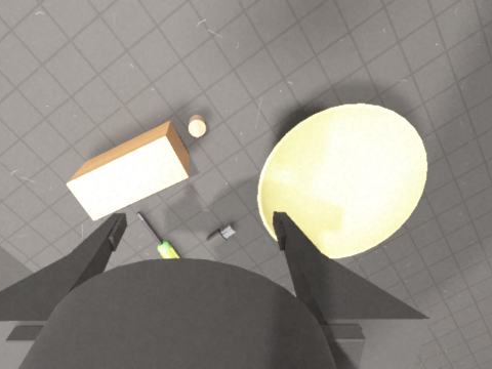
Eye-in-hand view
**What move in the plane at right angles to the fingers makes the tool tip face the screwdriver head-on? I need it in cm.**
5.7cm to the left; 14.3cm down.

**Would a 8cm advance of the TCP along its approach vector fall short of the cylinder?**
Yes.

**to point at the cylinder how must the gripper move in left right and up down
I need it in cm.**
1.0cm to the left; 0.8cm up.

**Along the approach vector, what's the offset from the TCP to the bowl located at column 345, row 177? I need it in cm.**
19.7cm.

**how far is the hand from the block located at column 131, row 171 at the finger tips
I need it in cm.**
14.7cm.

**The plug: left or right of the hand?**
Right.

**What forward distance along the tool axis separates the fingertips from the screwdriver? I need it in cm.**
17.6cm.

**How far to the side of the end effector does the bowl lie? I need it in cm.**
16.2cm to the right.

